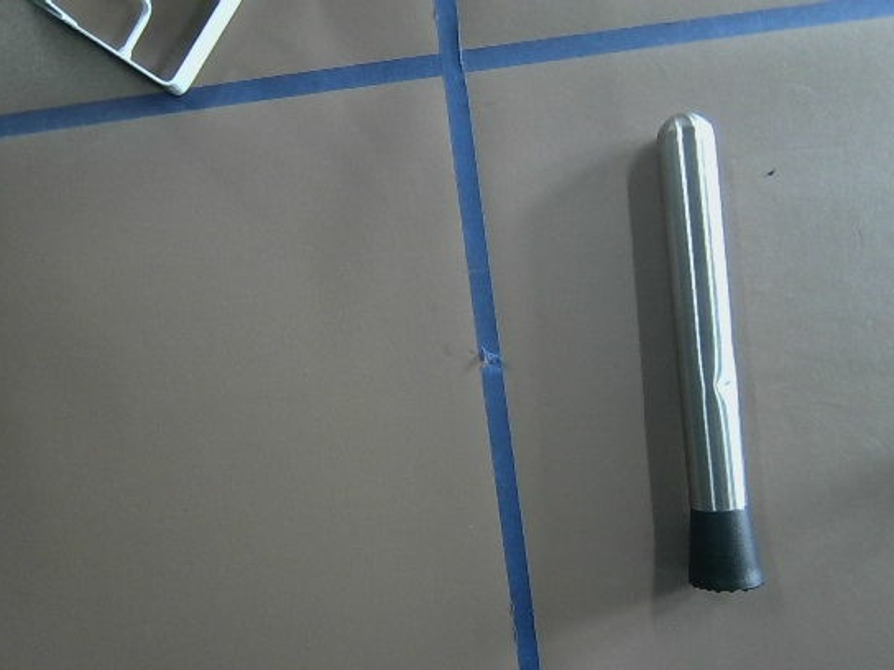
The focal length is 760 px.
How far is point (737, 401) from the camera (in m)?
0.34
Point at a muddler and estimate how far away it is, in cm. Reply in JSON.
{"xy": [707, 355], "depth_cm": 33.3}
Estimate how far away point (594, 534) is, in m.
0.36
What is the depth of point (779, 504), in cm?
35.6
